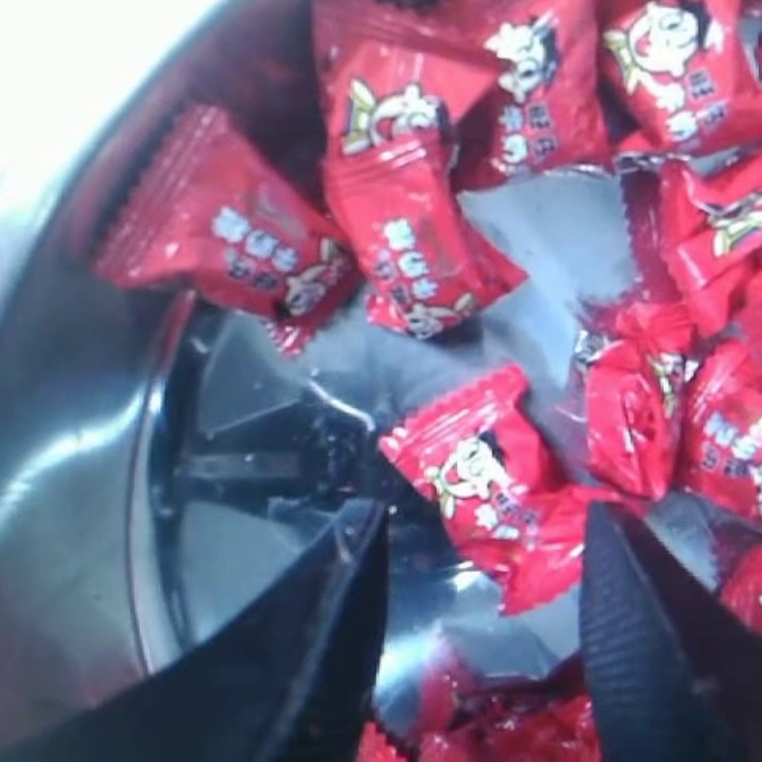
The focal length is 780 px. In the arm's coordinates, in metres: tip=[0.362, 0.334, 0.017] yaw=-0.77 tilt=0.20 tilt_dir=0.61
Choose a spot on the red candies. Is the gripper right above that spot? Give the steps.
Red candies: pixel (473, 478)
Going straight down, the gripper lands at: (487, 515)
Gap right in the picture ≈ -0.002 m
Gap up in the picture ≈ 0.006 m
Picture right, in the arm's axes = (cos(yaw), sin(yaw)) = (cos(-0.77), sin(-0.77)) = (0.718, -0.696)
Picture up, in the arm's axes = (-sin(yaw), cos(yaw)) = (0.696, 0.718)
Move = gap right × picture right + gap up × picture up = -0.002 × (0.718, -0.696) + 0.006 × (0.696, 0.718) = (0.003, 0.006) m
Target = tip + move = (0.362, 0.334) + (0.003, 0.006) = (0.365, 0.340) m
Length of the move = √(0.003² + 0.006²) = 0.007 m
Lined up (within 0.02 m)? 0.007 < 0.02, so yes
